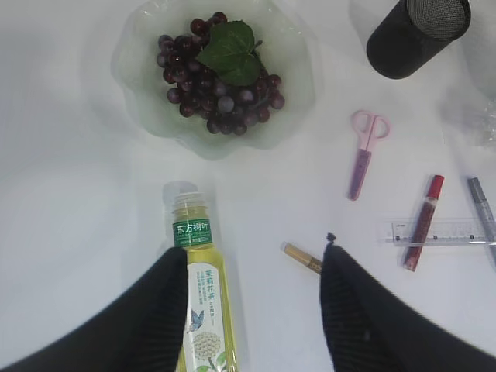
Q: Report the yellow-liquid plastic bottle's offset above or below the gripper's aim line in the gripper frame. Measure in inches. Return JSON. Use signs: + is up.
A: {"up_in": -8.8}
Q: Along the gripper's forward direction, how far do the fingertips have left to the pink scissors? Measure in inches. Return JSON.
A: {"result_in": 15.5}
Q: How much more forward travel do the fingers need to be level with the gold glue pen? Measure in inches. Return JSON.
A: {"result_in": 11.5}
